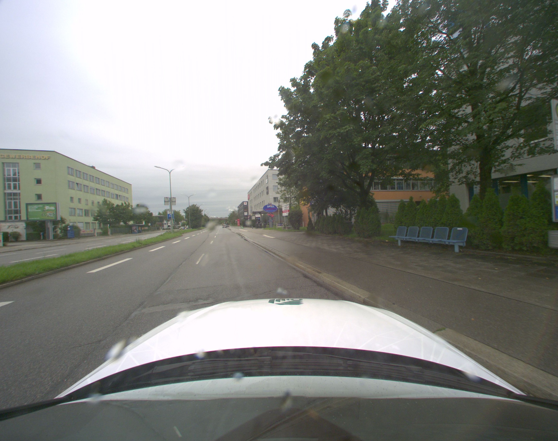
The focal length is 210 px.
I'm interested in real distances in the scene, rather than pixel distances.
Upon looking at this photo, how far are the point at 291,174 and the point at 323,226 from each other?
4564 millimetres

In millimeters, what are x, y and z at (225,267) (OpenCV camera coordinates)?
(-2052, 1699, 7457)

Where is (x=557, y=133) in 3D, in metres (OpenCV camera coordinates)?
(6.01, -1.84, 4.56)

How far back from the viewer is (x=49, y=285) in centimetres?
574

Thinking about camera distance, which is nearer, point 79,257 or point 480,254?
point 480,254

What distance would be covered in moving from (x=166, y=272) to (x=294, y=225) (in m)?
18.8

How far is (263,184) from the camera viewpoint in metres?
64.0

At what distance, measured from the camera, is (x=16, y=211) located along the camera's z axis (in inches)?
1815

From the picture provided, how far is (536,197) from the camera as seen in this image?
515 centimetres

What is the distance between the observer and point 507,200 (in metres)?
5.59

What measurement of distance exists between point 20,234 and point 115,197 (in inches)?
1680

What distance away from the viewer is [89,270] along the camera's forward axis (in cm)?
751

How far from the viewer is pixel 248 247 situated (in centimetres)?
1343

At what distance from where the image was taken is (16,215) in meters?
44.6

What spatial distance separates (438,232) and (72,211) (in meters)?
71.5

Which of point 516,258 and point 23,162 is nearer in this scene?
point 516,258

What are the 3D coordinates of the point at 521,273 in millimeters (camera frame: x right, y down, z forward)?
(4966, 1110, 4339)

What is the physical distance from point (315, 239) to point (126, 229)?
62093mm

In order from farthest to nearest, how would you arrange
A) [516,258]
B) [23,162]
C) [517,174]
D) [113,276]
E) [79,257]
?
[23,162] > [517,174] > [79,257] > [113,276] > [516,258]

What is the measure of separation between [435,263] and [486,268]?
1.02 m

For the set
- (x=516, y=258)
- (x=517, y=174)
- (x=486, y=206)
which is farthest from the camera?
(x=517, y=174)

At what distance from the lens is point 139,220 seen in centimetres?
7422

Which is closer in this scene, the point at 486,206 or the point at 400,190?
the point at 486,206
